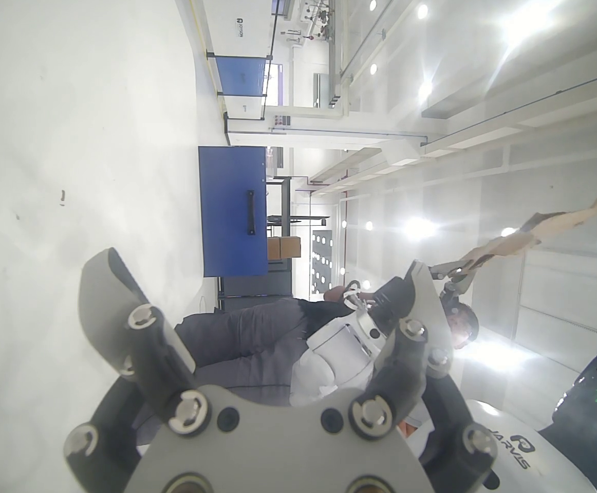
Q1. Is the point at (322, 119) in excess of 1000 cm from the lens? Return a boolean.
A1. false

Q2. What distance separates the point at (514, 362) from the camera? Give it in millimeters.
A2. The camera is 4289 mm from the point at (514, 362).

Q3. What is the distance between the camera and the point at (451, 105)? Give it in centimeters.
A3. I'd estimate 506.8 cm.

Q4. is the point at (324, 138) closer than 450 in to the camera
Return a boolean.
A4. true

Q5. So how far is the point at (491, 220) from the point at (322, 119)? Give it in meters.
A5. Around 4.134 m.

